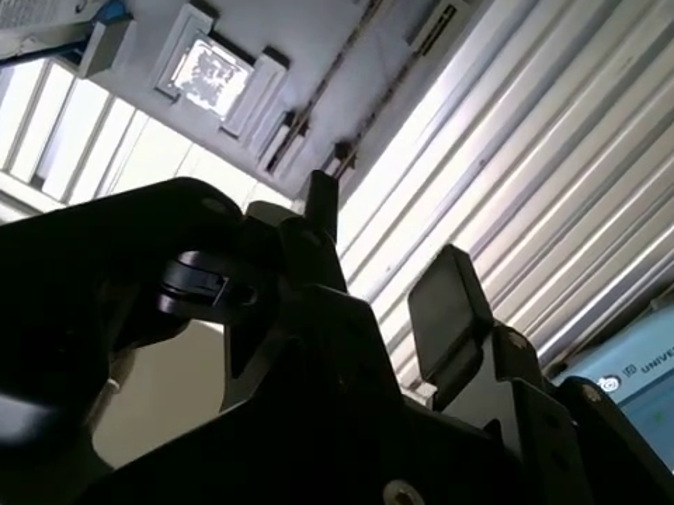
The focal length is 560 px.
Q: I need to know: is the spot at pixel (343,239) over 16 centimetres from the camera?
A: Yes
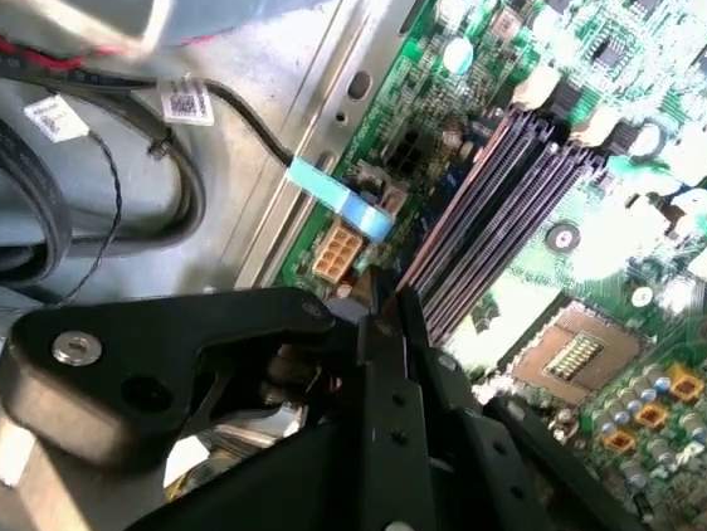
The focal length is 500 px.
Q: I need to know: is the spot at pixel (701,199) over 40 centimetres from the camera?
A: No
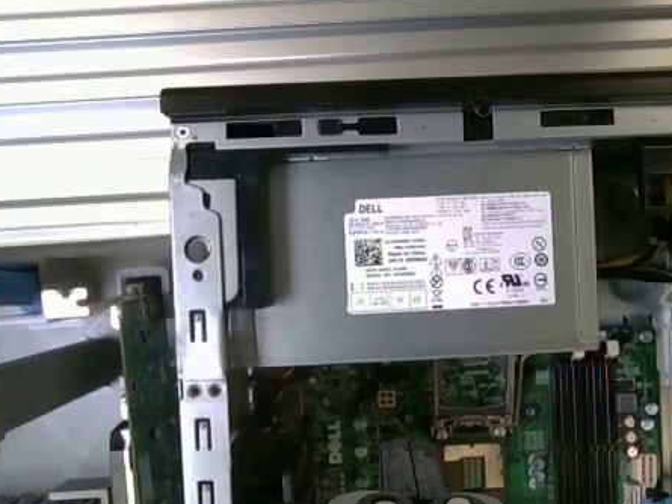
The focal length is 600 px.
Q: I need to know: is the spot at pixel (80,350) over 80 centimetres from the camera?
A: No
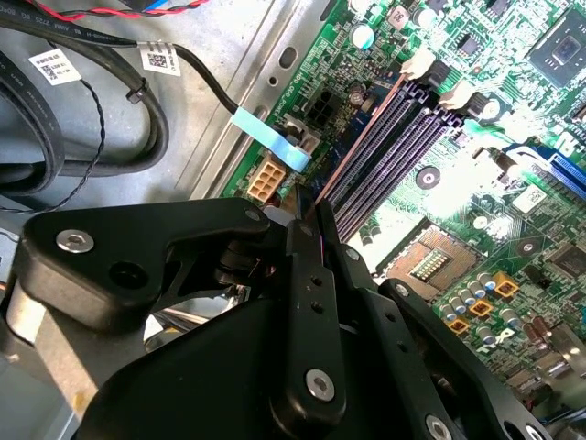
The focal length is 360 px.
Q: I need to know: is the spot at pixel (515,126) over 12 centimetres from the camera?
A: Yes
